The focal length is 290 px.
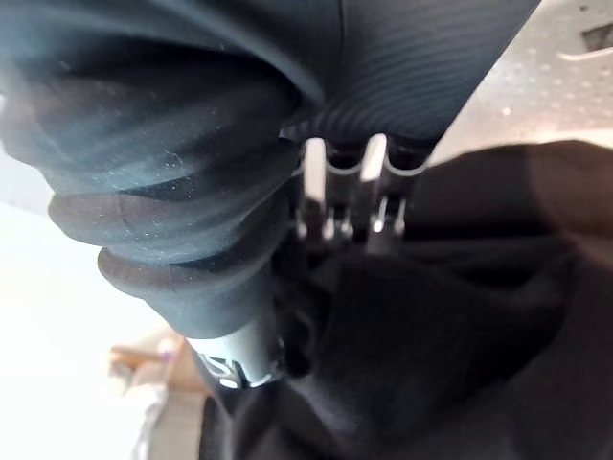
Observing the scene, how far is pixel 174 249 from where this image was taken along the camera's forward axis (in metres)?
0.061

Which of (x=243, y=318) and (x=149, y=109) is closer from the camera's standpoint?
(x=149, y=109)

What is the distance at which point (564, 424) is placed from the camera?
68mm

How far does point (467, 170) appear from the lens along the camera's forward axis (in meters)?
0.184

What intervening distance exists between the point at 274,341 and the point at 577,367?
0.265 feet

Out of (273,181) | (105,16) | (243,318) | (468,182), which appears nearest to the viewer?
(105,16)

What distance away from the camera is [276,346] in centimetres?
9.1

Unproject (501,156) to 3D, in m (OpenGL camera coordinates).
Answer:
(0.125, 0.054, -0.181)

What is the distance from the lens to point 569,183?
17.0 cm

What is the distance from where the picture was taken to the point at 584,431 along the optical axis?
0.065 m

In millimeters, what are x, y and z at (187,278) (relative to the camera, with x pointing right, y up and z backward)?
(-25, -8, -65)

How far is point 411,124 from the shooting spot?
0.223 feet

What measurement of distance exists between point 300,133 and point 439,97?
3.1 centimetres

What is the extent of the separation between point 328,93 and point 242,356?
74mm

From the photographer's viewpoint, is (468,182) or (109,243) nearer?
(109,243)

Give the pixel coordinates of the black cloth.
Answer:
[459, 335]

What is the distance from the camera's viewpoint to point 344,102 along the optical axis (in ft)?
0.208

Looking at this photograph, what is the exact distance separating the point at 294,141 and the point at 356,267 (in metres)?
0.056
